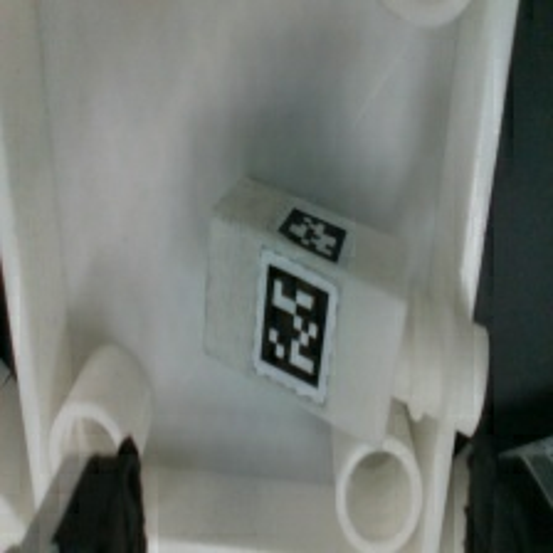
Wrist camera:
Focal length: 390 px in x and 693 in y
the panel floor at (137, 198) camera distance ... 159 millimeters
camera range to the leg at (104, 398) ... 158 millimeters
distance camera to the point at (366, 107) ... 146 millimeters
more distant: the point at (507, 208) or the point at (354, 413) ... The point at (507, 208)
